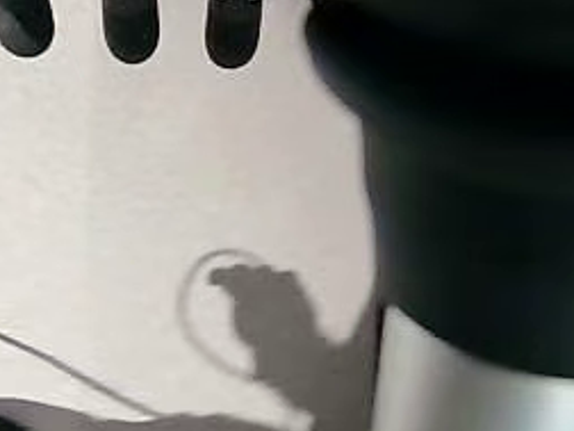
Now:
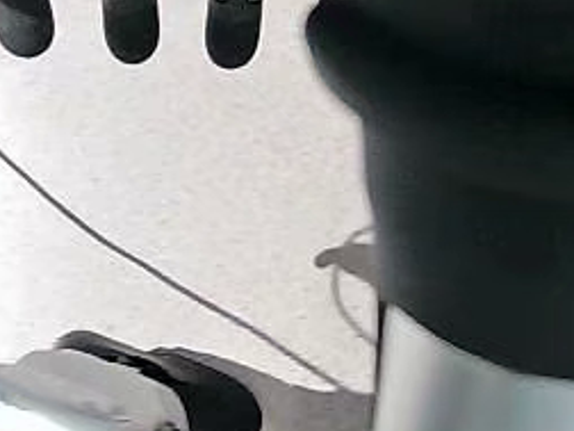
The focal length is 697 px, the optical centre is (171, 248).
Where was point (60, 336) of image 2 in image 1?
out of view
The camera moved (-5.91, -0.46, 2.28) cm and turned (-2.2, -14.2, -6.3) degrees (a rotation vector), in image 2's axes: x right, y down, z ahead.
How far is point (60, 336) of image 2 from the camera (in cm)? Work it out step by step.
Same point in image 1: out of view, so can't triangulate
Depth ≈ 64.0 cm
